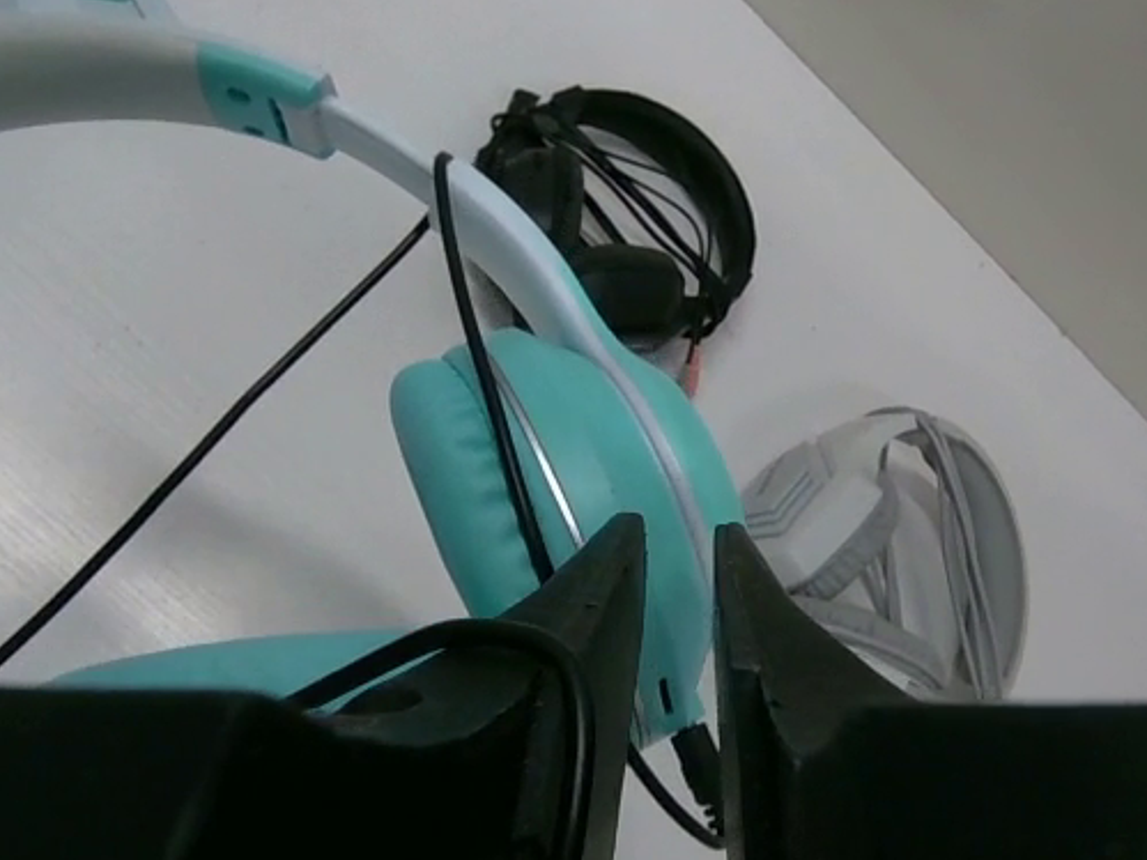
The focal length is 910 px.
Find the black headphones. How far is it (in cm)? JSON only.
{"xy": [539, 155], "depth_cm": 46.8}
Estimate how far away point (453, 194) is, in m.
0.183
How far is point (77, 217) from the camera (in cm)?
41.1
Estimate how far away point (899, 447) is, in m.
0.600
